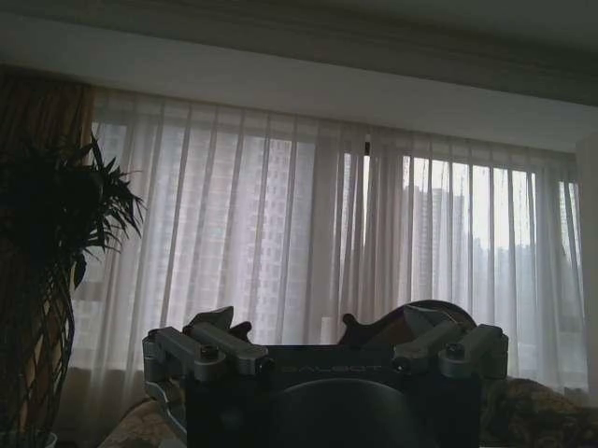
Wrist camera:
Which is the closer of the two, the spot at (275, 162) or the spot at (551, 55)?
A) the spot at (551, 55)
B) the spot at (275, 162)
A)
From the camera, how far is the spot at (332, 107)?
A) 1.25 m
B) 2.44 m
B)
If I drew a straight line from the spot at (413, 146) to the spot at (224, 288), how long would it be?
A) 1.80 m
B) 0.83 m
A)
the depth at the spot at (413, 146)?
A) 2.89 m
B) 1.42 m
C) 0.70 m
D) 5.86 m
A)
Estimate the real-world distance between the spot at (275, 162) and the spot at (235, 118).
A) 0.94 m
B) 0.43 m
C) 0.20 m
B)
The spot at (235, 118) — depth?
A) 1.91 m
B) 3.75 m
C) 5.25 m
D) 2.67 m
D)
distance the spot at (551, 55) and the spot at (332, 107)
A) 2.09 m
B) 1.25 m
B)
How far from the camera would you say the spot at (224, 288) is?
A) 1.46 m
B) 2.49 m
B)
